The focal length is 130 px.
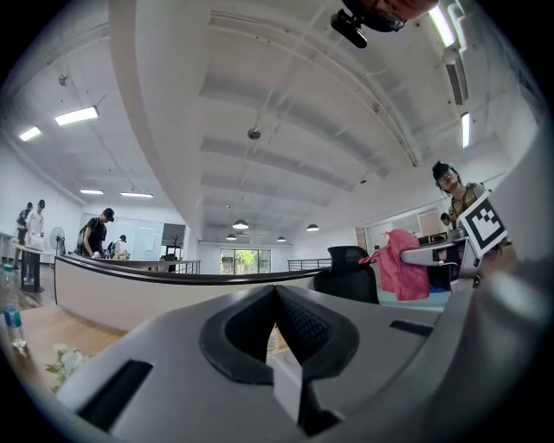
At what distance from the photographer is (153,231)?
3546 mm

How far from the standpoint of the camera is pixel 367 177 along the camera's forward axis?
12.505 feet

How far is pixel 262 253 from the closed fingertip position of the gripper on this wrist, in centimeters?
606.6

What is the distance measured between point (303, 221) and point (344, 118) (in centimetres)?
496.7

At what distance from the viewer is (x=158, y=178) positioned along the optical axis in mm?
1454

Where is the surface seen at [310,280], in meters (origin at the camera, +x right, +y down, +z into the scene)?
(0.200, 0.324, 0.671)

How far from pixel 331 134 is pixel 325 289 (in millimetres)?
3103

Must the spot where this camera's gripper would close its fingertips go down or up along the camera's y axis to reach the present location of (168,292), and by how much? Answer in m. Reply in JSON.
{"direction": "down", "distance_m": 0.223}

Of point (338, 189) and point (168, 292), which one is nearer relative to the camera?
point (168, 292)

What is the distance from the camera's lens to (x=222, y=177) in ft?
12.50

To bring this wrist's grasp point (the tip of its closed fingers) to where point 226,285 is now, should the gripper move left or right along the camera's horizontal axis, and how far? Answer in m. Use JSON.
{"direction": "left", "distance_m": 0.206}

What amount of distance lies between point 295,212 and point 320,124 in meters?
4.26

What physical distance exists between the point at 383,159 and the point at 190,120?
15.692 ft

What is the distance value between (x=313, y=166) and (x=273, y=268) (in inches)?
173.70

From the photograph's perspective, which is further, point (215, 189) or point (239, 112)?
point (215, 189)

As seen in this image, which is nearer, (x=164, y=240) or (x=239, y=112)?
(x=239, y=112)

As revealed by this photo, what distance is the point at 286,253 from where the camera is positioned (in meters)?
5.95

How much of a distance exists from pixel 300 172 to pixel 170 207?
4632 millimetres

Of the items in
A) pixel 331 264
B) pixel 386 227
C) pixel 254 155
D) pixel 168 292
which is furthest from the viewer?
pixel 386 227

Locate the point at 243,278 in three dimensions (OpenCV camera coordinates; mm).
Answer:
(-141, 262, 573)

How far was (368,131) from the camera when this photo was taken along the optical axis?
7.139 ft

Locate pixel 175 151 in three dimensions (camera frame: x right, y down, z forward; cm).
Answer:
(-143.9, -102.9, 150.4)

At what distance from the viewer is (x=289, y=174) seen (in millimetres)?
3864

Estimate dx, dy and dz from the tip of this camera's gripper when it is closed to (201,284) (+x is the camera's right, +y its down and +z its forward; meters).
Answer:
(-0.300, 0.197, 0.348)

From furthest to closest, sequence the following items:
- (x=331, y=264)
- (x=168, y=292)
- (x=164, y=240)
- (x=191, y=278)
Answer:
(x=164, y=240), (x=331, y=264), (x=191, y=278), (x=168, y=292)

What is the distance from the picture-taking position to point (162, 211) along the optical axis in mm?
3846

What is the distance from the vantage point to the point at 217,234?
5.80 meters
